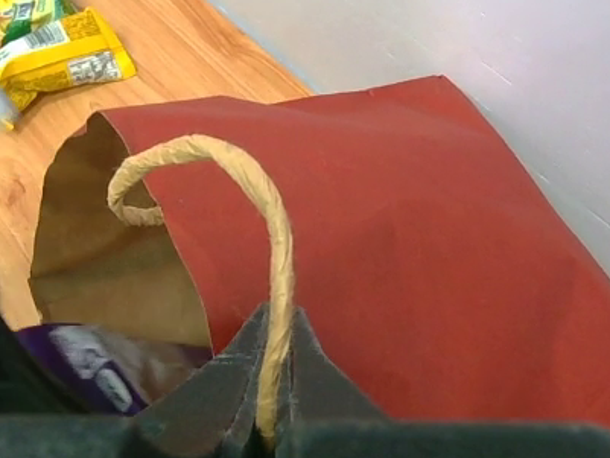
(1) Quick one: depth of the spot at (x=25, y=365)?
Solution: From the lens, the spot at (x=25, y=365) is about 7.2 inches away.
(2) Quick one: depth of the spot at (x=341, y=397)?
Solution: From the lens, the spot at (x=341, y=397) is about 3.4 inches away.
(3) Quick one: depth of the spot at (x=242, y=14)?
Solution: From the lens, the spot at (x=242, y=14) is about 20.6 inches away.
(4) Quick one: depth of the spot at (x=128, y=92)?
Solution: From the lens, the spot at (x=128, y=92) is about 19.4 inches away.
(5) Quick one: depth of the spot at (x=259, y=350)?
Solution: From the lens, the spot at (x=259, y=350) is about 4.3 inches away.
